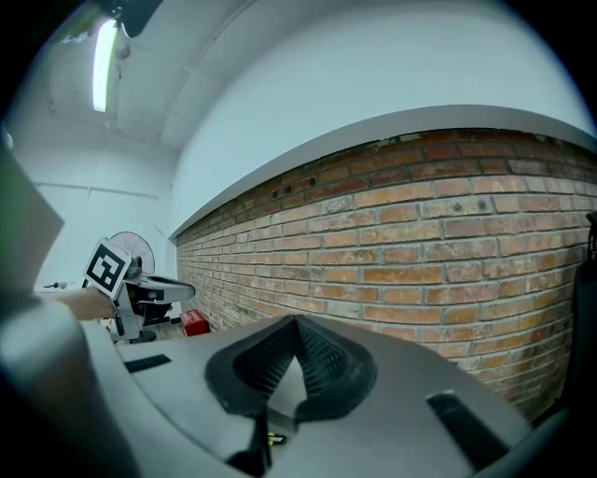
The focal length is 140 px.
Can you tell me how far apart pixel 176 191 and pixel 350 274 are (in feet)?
6.81

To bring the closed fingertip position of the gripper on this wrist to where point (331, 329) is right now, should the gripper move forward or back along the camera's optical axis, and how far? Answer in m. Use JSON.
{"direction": "back", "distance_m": 0.024}

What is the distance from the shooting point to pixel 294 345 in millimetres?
99

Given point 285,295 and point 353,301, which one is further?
point 285,295

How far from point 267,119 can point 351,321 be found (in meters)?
0.80

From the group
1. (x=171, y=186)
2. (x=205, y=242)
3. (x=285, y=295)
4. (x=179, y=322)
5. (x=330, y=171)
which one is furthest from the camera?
(x=171, y=186)

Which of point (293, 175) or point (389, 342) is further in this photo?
point (293, 175)

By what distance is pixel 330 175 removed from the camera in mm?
461

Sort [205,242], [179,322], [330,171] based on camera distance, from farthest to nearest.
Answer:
[179,322] → [205,242] → [330,171]

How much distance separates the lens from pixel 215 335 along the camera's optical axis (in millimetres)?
67

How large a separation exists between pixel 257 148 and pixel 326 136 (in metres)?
0.28

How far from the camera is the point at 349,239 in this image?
1.377 ft

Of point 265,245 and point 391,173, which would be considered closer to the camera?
point 391,173

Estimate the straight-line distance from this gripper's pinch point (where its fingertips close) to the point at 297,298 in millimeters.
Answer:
442

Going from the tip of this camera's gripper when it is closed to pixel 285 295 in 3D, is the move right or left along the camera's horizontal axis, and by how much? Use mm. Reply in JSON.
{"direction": "left", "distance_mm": 46}

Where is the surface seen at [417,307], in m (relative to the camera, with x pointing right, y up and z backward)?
(0.322, -0.184, -0.295)

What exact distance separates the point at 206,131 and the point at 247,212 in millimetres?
1037

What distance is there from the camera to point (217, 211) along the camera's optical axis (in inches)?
36.36

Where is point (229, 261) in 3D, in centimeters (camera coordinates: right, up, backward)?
(-41.4, -13.1, -79.1)

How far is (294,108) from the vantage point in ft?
1.26

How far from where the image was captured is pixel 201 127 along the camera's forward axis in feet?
3.60

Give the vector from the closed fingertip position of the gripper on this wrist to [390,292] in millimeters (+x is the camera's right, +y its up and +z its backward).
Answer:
(263, -94, -235)

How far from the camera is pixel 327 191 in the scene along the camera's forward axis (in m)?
0.47

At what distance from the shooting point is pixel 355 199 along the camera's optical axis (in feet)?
1.35

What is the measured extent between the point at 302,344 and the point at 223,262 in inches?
35.37

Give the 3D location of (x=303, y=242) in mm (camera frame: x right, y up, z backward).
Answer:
(17, -8, -512)

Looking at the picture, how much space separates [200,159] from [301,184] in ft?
3.30
